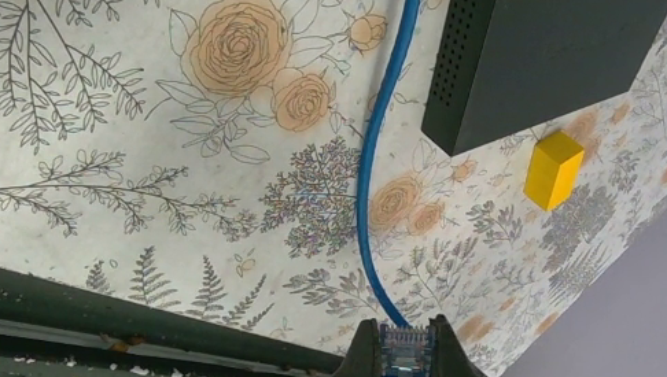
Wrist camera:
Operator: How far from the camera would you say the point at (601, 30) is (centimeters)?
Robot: 30.3 cm.
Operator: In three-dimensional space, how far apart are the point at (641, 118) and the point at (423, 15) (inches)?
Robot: 12.1 in.
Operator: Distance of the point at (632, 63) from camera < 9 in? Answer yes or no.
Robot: No.
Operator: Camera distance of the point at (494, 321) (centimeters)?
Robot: 57.8 cm.
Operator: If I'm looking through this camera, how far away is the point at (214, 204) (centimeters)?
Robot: 26.2 cm.
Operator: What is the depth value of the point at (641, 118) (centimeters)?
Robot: 47.5 cm.
